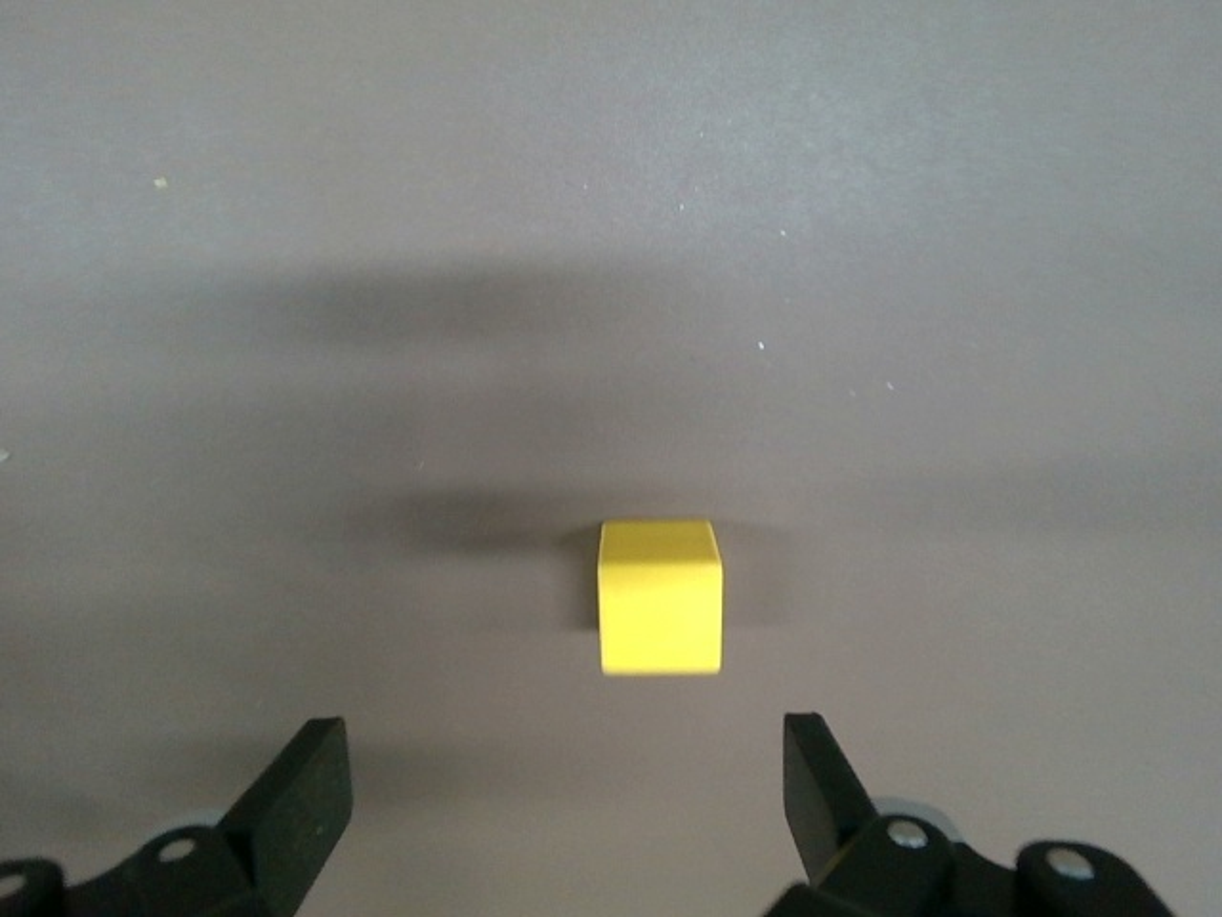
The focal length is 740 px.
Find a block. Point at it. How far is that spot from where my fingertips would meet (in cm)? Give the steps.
Where the fingertips would meet: at (567, 730), depth ≈ 16.4 cm
Block: at (659, 564), depth ≈ 29.9 cm
Ahead = object depth − fingertip depth = 29.9 − 16.4 = 13.5 cm
Right of the fingertips ≈ 2.9 cm
Down from the fingertips ≈ -1.8 cm
Distance = √(ahead² + right² + down²) = √(13.5² + 2.9² + (-1.8)²) = 13.9 cm
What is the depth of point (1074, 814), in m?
0.382
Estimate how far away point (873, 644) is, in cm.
35.5
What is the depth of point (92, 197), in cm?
30.3
